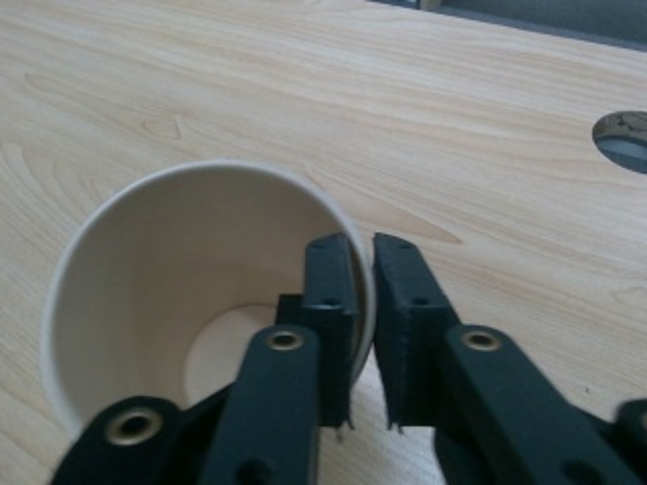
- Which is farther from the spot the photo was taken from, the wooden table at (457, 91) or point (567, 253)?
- The wooden table at (457, 91).
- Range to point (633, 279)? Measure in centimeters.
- ~18.6 cm.
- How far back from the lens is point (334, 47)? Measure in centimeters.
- ~30.9 cm.
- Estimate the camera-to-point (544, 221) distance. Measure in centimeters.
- ~20.7 cm.
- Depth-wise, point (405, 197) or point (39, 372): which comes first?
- Point (39, 372).
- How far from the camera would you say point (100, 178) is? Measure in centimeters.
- ~25.2 cm.
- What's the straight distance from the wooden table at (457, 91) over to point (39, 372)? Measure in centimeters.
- ~26.4 cm.
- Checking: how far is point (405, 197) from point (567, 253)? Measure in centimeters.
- ~7.8 cm.
